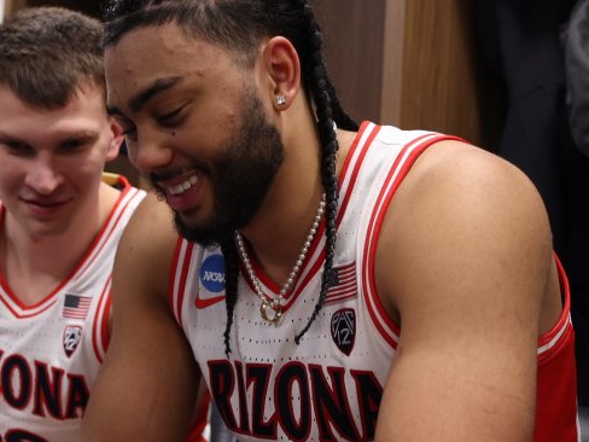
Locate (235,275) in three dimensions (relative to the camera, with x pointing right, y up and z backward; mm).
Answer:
(-69, -64, -1269)

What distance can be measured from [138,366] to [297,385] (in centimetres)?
23

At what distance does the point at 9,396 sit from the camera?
1622 mm

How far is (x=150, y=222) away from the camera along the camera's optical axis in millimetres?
1391

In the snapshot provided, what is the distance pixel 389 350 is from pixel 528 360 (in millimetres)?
163

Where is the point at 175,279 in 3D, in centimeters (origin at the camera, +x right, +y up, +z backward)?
(-15, -7, -132)

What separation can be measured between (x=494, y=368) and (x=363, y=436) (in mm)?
233

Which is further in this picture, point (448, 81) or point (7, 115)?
point (448, 81)

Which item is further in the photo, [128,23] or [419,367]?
[128,23]

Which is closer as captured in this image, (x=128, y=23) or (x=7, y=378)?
(x=128, y=23)

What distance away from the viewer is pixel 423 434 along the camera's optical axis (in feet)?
3.09

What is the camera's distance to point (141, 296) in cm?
136

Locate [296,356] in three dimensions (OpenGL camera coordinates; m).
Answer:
(0.00, -0.15, -1.20)

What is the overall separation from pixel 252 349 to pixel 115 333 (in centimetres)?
22

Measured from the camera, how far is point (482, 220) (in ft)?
3.44

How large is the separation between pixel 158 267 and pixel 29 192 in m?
0.33

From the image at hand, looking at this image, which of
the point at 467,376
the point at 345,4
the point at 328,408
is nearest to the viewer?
the point at 467,376

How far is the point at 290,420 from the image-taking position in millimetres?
1212

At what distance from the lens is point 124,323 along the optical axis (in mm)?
1355

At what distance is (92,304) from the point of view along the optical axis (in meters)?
1.60

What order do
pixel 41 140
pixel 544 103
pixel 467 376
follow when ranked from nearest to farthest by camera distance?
pixel 467 376 → pixel 41 140 → pixel 544 103

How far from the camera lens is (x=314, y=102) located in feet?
4.27

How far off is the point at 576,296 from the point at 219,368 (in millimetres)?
980
